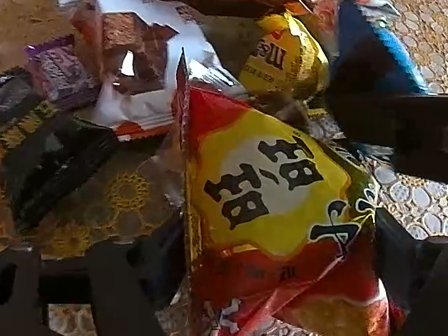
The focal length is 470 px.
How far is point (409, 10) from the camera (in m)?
0.355
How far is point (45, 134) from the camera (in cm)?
16.5
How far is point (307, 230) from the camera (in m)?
0.122
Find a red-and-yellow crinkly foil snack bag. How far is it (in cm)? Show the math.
Location: (281, 212)
Opposite edges: (187, 224), (374, 212)
Span in the image = sqrt((374 - 187)^2 + (224 - 212)^2) = 187 px
Physical span ≈ 5.2 cm
Distance = focal length * physical span / span in the image = 470 * 5.2 / 187 = 13.1 cm
